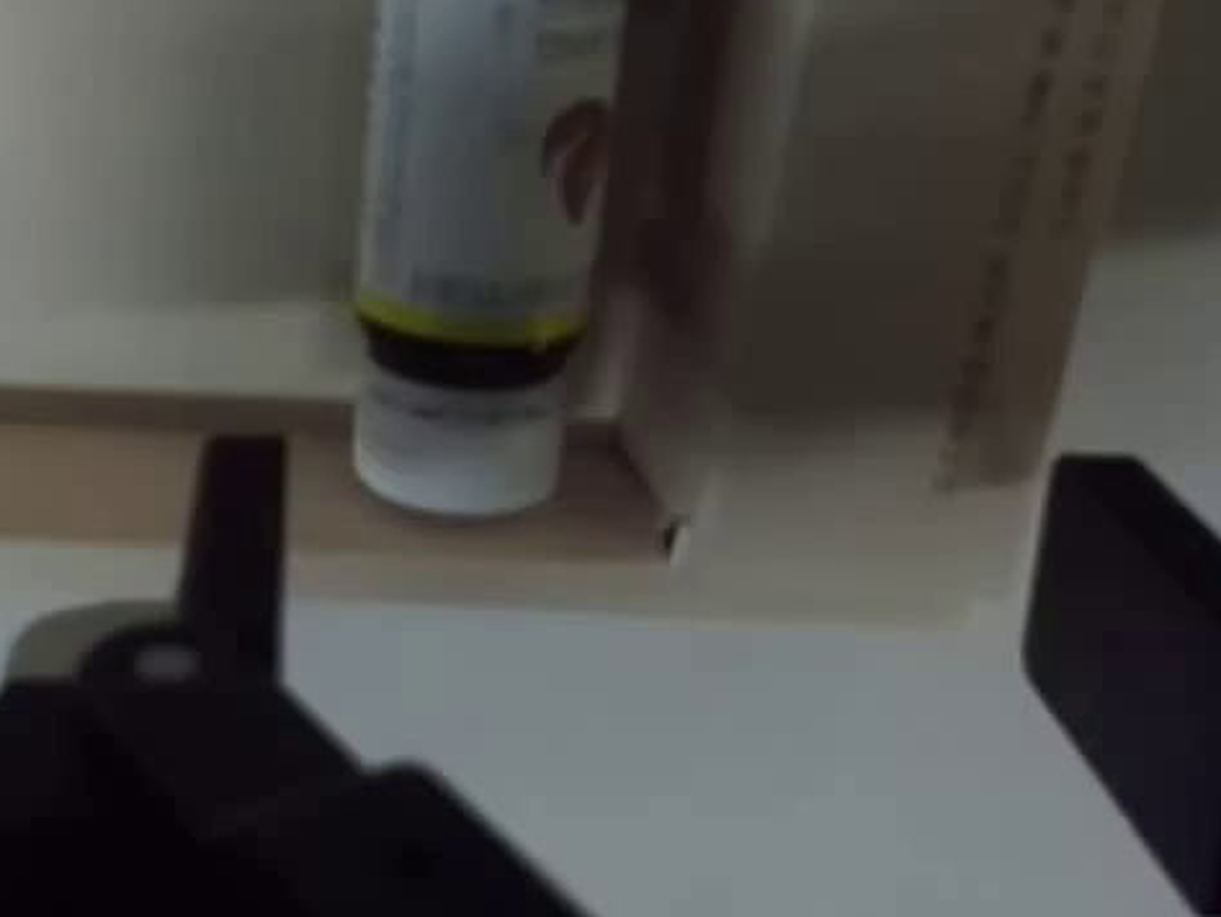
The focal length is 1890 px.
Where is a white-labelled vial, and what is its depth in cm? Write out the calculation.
Location: (501, 16)
Edge pixels: (370, 82), (611, 109)
Size in the image = √((611 − 370)² + (109 − 82)²) = 243 px
Real size ≈ 2.2 cm
Depth = focal length × real size / size in the image = 1890 × 2.2 / 243 = 17.1 cm
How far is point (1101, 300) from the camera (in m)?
0.213
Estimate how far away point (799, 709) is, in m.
0.234
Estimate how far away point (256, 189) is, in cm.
19.5
